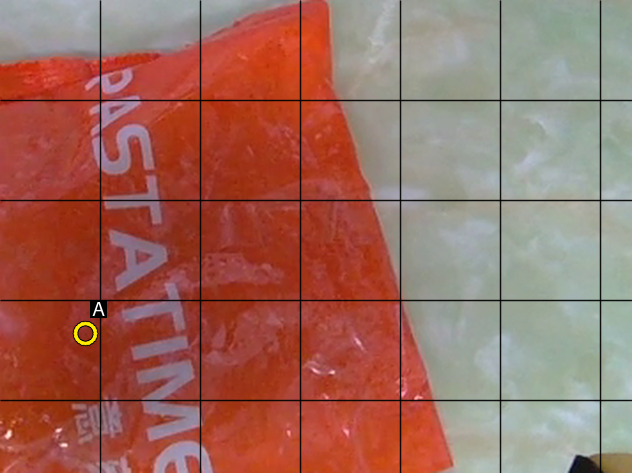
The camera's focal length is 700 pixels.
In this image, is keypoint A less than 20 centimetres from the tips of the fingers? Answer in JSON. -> {"value": true}
